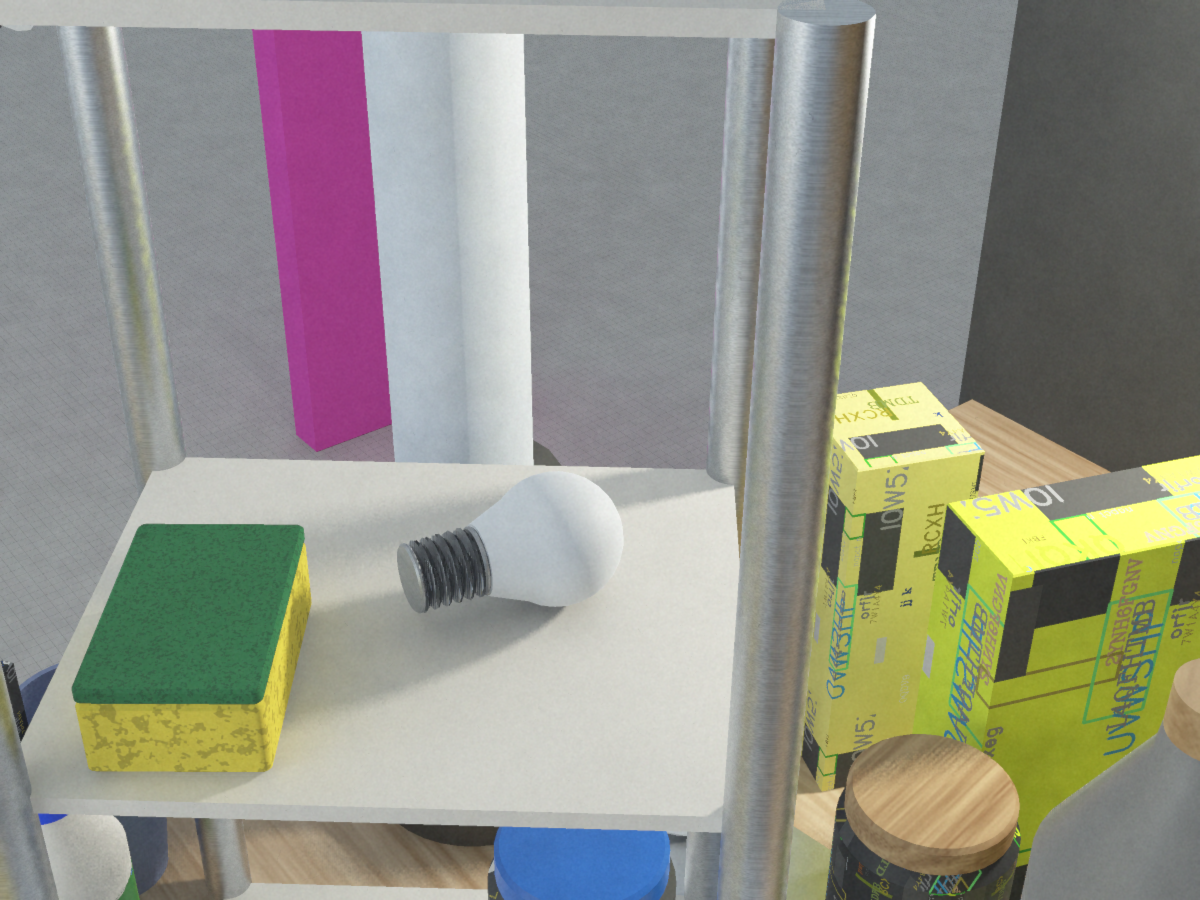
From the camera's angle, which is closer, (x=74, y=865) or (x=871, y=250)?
(x=74, y=865)

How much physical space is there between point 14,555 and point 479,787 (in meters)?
2.018

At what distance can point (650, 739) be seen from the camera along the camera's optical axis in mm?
525

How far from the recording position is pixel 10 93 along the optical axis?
396.8 cm

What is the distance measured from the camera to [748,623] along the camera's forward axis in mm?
446

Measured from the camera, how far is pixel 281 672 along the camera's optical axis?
1.719 feet

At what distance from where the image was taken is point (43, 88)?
4.000m

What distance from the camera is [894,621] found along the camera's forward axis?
32.05 inches

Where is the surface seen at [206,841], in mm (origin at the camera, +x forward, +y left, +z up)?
(771, 188, -187)

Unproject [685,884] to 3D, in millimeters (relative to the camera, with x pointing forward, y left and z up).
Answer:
(787, -42, -212)

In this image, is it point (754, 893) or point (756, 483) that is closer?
point (756, 483)

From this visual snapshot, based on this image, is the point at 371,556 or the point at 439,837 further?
the point at 439,837

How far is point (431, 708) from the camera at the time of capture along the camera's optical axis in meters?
0.536

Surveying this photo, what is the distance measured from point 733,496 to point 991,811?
0.169 metres

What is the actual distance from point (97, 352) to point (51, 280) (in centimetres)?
32.7

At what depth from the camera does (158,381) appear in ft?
2.090

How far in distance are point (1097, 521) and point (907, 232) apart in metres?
2.697
